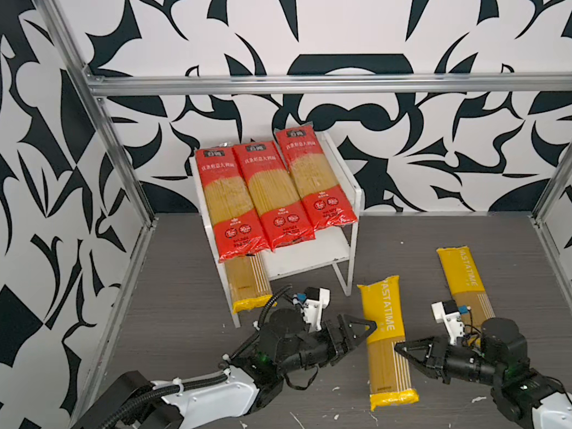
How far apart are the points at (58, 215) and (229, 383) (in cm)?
57.9
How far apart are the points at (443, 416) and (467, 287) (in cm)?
34.1
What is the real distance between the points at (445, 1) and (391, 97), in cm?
23.1
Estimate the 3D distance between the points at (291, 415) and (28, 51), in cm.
88.7
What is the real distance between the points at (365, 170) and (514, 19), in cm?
48.7
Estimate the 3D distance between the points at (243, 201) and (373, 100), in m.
0.463
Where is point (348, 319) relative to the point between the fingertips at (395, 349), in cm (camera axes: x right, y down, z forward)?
-9.2, -6.3, -4.4
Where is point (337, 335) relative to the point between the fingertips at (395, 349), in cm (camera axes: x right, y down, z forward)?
-11.2, -3.8, -5.9
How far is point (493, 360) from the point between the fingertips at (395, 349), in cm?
18.5
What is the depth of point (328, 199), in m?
0.759
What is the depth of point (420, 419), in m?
0.862
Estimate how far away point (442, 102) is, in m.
1.025
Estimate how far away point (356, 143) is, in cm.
111.2
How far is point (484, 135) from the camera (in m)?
1.089
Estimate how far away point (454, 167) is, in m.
1.181
